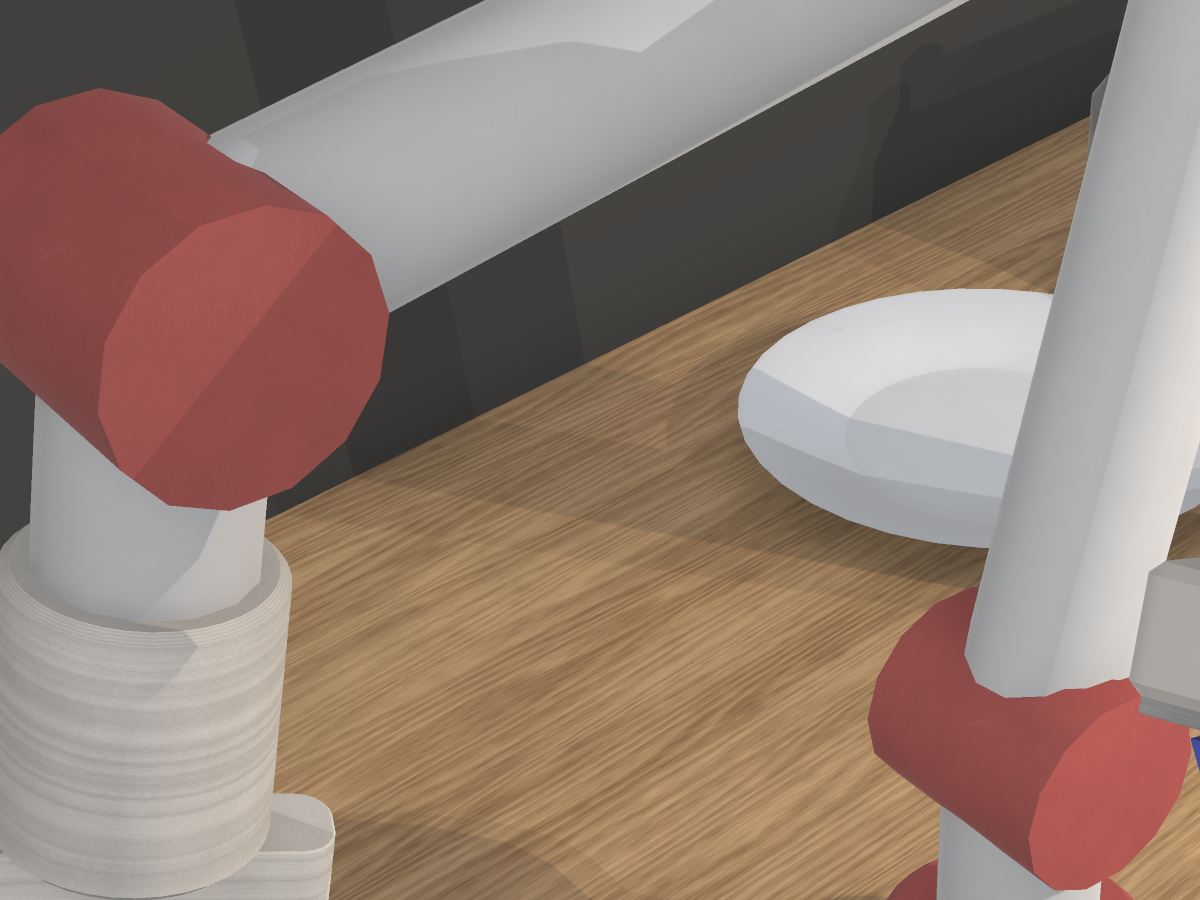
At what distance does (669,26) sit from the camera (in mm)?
663

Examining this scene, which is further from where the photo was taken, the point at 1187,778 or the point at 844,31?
the point at 1187,778

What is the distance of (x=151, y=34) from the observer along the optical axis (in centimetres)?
111.9

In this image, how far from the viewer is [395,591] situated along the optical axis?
1.213 metres

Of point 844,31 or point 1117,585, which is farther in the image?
point 1117,585

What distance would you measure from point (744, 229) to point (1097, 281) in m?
0.596

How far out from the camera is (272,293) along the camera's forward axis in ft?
1.972

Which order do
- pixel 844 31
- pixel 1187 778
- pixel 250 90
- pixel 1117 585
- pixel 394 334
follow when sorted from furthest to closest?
pixel 394 334, pixel 250 90, pixel 1187 778, pixel 1117 585, pixel 844 31

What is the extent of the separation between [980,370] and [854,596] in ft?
0.656

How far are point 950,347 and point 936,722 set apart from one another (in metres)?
0.486

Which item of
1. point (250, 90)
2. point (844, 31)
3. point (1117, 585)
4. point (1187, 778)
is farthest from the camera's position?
point (250, 90)

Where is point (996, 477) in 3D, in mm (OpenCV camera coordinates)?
(181, 13, 1270)

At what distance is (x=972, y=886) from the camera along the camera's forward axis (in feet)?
3.048

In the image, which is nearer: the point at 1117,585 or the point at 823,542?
the point at 1117,585

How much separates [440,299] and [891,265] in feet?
0.930

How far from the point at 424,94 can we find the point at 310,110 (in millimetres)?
26

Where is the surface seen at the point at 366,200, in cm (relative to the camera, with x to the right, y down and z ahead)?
(-5.3, -5.6, 62.6)

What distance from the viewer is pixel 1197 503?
121.6 cm

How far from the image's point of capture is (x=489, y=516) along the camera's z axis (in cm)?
126.2

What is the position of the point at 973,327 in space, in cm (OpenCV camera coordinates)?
(18.4, -6.0, 137.3)

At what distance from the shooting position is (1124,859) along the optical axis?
2.999 feet

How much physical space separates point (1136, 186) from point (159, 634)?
342mm

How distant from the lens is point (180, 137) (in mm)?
625
